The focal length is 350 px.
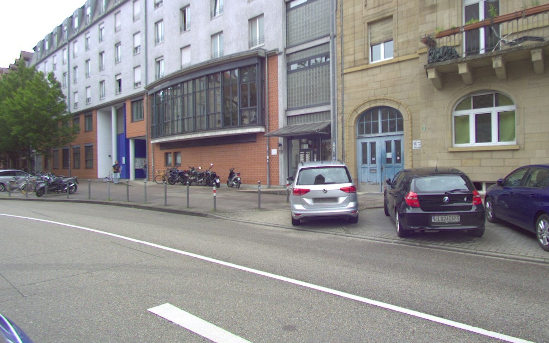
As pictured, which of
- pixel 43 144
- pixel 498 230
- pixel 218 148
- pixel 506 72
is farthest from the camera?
pixel 43 144

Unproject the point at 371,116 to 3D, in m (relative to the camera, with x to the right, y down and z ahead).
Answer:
(4.89, -2.67, 17.17)

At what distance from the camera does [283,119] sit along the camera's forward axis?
18.4 m

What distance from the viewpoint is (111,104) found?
108ft

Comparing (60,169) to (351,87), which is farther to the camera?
(60,169)

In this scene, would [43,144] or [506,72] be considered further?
[43,144]

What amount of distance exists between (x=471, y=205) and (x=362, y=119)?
34.6ft

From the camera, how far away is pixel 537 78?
10.4m

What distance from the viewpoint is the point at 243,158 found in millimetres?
20613

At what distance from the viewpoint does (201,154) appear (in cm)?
2351

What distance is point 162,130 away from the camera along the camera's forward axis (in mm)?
25186

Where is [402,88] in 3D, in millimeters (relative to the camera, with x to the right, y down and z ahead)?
(5180, -3281, 13793)

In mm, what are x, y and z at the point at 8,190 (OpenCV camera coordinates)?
(-17027, 1144, 23365)

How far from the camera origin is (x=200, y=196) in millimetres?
17263

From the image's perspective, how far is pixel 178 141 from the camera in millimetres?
25064

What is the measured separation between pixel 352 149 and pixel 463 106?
15.8 feet

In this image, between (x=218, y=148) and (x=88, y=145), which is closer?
(x=218, y=148)

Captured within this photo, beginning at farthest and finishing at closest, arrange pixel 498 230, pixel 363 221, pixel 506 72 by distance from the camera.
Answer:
pixel 506 72, pixel 363 221, pixel 498 230

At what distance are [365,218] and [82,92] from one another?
3790 centimetres

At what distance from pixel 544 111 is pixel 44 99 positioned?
3894 cm

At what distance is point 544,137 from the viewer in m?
10.3

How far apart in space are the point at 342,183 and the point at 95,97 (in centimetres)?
3441

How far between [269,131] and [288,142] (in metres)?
1.19
